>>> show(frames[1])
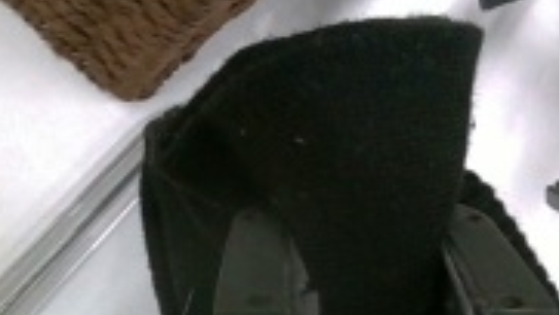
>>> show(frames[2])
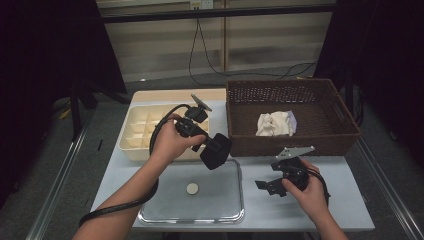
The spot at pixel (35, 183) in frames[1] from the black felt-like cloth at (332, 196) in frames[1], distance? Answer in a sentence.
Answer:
distance from the spot at pixel (35, 183) in frames[1] to the black felt-like cloth at (332, 196) in frames[1] is roughly 152 millimeters
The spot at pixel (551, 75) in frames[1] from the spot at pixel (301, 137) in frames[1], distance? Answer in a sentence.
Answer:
The 3D distance between the spot at pixel (551, 75) in frames[1] and the spot at pixel (301, 137) in frames[1] comes to 270 millimeters.
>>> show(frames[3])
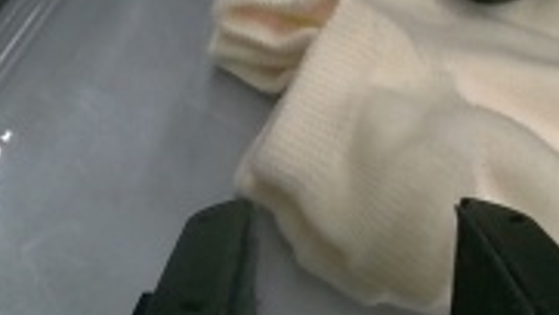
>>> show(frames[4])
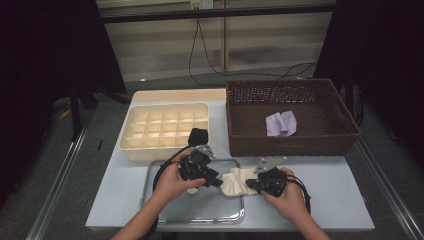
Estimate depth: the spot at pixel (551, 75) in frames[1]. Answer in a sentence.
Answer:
In camera coordinates, the spot at pixel (551, 75) in frames[1] has a depth of 323 millimeters.
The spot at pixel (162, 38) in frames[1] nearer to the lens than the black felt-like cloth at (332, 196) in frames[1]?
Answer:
Nope.
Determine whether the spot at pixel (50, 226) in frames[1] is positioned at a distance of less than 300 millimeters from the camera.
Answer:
Yep.
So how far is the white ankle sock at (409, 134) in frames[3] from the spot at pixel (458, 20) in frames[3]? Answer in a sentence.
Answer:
The actual distance between the white ankle sock at (409, 134) in frames[3] and the spot at pixel (458, 20) in frames[3] is close to 63 millimeters.
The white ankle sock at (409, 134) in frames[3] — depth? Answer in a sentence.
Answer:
The depth of the white ankle sock at (409, 134) in frames[3] is 101 millimeters.
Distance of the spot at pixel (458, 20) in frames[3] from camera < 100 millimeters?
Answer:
Nope.
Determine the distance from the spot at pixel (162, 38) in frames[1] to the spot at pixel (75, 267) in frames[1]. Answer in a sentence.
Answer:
The Euclidean distance from the spot at pixel (162, 38) in frames[1] to the spot at pixel (75, 267) in frames[1] measures 82 millimeters.
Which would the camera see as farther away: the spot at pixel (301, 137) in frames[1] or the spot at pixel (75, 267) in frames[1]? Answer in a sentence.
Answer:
Given the spot at pixel (301, 137) in frames[1] and the spot at pixel (75, 267) in frames[1], the farther one from the lens is the spot at pixel (75, 267) in frames[1].
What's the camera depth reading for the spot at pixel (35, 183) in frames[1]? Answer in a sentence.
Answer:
From where the picture was taken, the spot at pixel (35, 183) in frames[1] is about 213 millimeters away.
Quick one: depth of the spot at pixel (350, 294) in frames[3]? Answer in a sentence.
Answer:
Seen from the camera, the spot at pixel (350, 294) in frames[3] lies at a depth of 130 millimeters.
